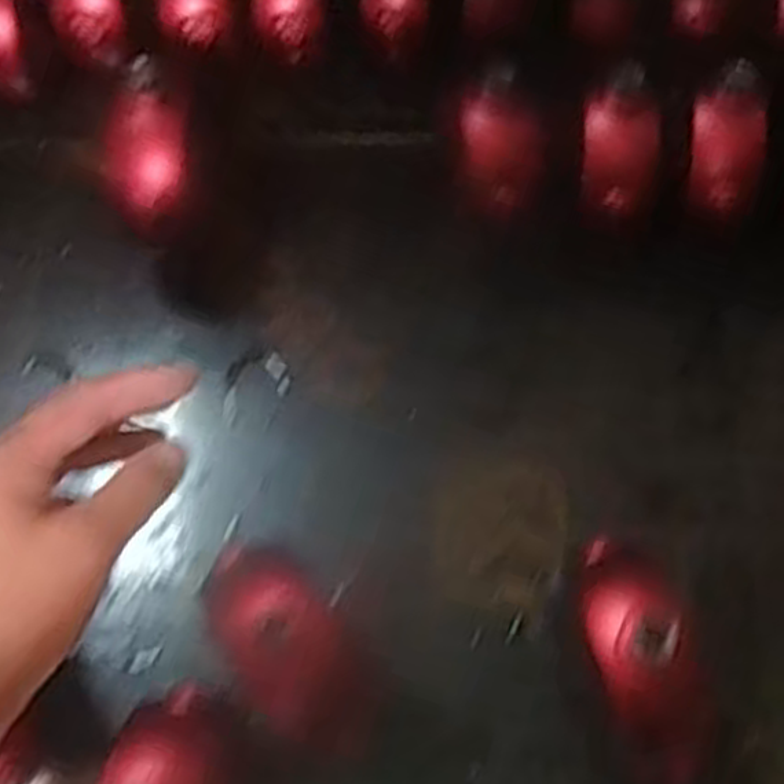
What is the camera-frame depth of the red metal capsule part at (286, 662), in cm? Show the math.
Edges: (242, 547), (339, 752)
Physical size parallel to the image plane ≈ 12.7 cm
Size in pixels = √((339 − 242)² + (752 − 547)²) = 227 px
Focal length ≈ 1070 px
Depth = focal length × physical size / size in pixels = 1070 × 12.7 / 227 = 59.9 cm
